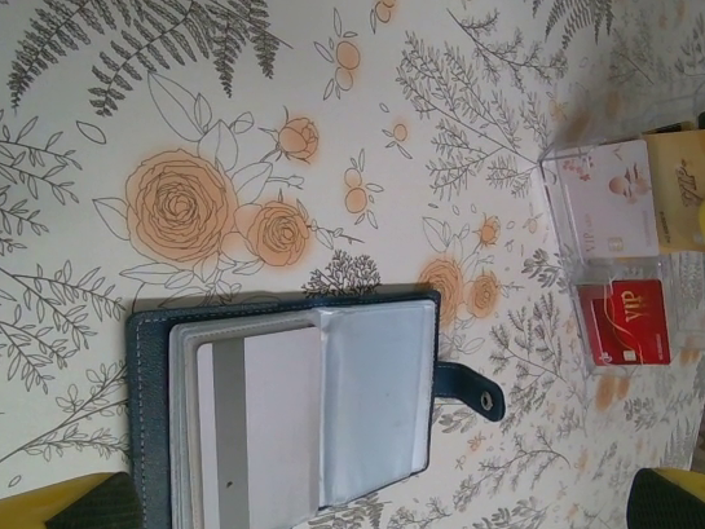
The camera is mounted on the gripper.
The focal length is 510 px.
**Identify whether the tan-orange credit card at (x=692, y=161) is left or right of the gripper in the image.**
Right

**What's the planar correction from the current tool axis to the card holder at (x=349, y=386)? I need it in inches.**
Left 0.5 inches; down 2.4 inches

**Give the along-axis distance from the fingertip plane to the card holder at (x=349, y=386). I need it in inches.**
4.9 inches

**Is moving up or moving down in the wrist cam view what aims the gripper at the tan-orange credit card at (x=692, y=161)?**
Up

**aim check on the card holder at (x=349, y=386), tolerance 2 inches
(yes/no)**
No

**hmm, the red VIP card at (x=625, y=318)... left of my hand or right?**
Right

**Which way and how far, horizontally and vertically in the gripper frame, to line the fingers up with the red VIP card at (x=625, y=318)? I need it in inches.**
Right 7.5 inches; down 4.0 inches

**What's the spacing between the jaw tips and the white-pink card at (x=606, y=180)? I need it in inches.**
11.9 inches

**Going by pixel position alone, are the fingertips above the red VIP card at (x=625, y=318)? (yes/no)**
No

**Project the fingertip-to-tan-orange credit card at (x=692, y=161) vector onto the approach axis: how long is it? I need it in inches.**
9.5 inches

